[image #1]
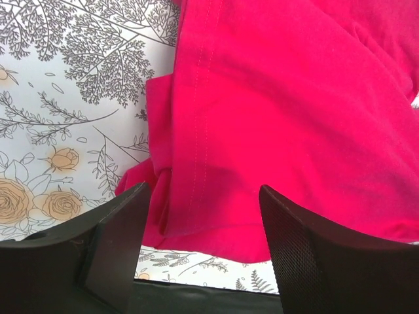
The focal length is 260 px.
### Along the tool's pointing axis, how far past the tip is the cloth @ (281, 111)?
0.060m

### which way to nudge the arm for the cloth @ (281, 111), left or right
right

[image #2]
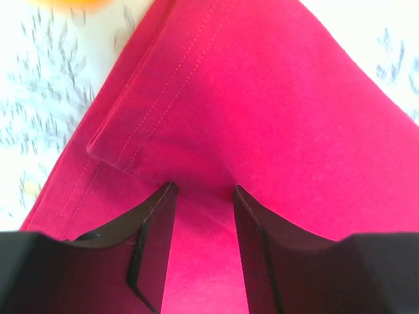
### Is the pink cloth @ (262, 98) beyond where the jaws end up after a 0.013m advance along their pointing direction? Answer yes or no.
yes

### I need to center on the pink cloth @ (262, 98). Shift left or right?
right

